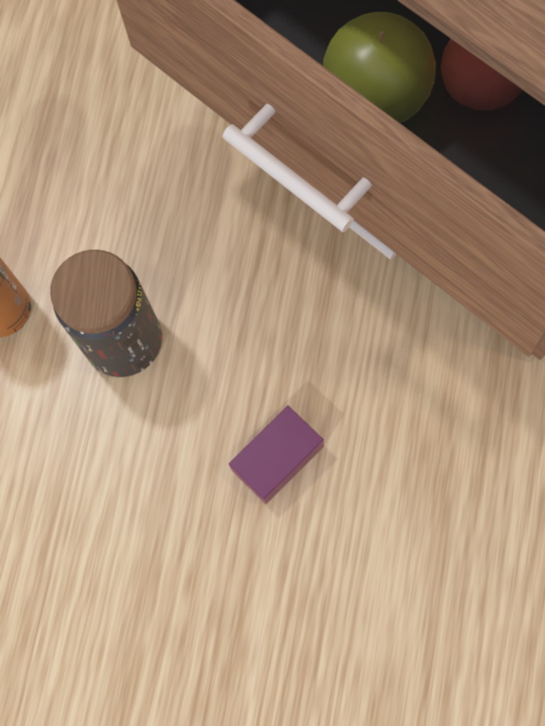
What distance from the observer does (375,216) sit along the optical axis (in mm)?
727

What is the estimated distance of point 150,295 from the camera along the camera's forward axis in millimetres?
940

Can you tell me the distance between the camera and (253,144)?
0.696 metres

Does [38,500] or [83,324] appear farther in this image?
[38,500]

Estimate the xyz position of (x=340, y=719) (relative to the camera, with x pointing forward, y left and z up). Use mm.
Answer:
(835, -52, -273)

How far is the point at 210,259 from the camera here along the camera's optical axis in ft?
3.107

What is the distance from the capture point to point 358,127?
63.5cm

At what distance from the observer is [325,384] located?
910 mm

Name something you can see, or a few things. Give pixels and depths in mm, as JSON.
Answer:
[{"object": "jar", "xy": [106, 313], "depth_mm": 799}]

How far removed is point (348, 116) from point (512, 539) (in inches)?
15.56

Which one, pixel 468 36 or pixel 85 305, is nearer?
pixel 468 36

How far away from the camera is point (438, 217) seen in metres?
0.653

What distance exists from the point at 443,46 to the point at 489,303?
21.4 centimetres

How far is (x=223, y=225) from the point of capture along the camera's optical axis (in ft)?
3.134

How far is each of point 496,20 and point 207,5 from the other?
0.169 m

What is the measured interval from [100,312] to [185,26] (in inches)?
8.47

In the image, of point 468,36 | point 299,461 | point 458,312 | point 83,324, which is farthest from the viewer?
point 458,312

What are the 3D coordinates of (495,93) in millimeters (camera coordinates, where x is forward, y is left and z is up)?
(740, -151, 182)
